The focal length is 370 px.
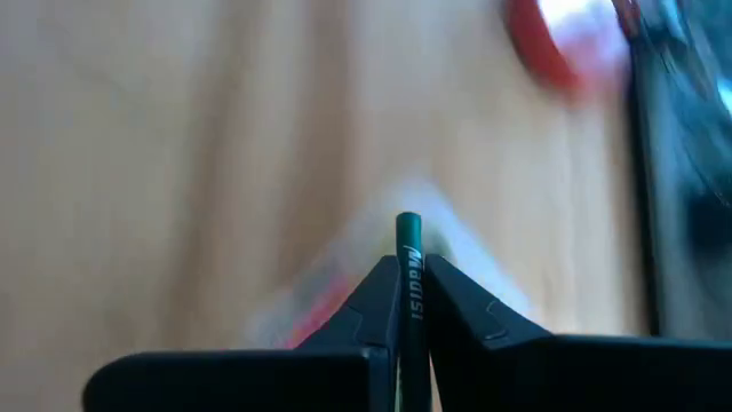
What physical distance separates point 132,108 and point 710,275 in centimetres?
49.6

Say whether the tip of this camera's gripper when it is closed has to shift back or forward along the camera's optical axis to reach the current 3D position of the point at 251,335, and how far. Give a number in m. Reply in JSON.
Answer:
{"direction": "forward", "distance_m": 0.070}

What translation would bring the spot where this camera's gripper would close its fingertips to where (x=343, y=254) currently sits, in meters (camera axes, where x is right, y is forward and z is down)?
(-0.027, 0.100, 0.008)

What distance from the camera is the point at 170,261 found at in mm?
167

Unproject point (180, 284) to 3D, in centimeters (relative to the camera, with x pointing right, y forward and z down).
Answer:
(-8.8, 16.8, 3.5)

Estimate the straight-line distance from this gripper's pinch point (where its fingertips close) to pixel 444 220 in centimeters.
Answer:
14.6

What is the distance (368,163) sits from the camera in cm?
22.7

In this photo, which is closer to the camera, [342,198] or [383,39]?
[342,198]

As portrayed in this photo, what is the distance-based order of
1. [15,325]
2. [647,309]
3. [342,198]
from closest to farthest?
[15,325] < [342,198] < [647,309]

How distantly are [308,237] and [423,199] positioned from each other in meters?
0.084

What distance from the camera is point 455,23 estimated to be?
0.936ft

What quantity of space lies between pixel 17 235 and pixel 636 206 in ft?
1.544

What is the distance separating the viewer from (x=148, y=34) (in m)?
0.176

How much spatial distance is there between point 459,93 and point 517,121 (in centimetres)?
6.4

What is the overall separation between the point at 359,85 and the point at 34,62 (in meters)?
0.156

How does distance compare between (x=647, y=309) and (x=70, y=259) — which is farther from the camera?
(x=647, y=309)

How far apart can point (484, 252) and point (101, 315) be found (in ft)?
0.731

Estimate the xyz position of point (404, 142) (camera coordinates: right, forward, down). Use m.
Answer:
(0.021, 0.243, -0.043)

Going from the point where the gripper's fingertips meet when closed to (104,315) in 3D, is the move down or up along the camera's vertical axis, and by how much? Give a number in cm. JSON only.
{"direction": "down", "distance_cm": 2.7}

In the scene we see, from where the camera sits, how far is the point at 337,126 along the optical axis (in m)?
0.220

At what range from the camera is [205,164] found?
18.1cm

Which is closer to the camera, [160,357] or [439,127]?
[160,357]

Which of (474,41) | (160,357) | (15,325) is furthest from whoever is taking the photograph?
(474,41)

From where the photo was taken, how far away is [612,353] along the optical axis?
3.4cm

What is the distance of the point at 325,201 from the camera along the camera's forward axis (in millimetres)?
209

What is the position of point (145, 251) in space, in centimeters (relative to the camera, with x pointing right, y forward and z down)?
(-10.1, 16.3, 2.0)

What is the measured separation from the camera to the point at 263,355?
0.035m
